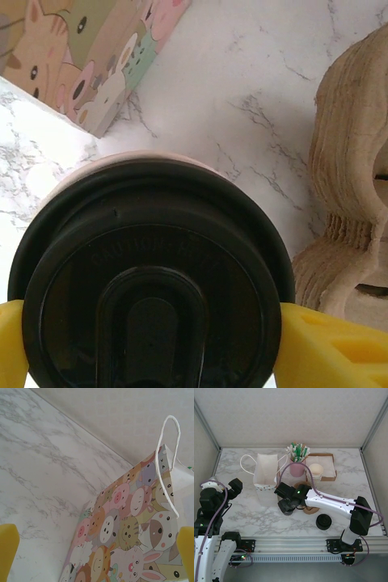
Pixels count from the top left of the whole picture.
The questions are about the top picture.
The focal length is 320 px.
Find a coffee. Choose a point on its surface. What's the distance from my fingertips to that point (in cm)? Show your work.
Where the fingertips would meet: pixel (150, 317), depth ~ 9.3 cm
Coffee: pixel (153, 274), depth ~ 7.8 cm
Ahead = object depth - fingertip depth = 7.8 - 9.3 = -1.5 cm
Right of the fingertips ~ 0.1 cm
Down from the fingertips ~ -1.6 cm
Total distance = sqrt(ahead**2 + right**2 + down**2) = sqrt((-1.5)**2 + 0.1**2 + (-1.6)**2) = 2.2 cm
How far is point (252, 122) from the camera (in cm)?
21.6
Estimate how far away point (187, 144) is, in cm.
21.8
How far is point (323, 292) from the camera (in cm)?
14.4
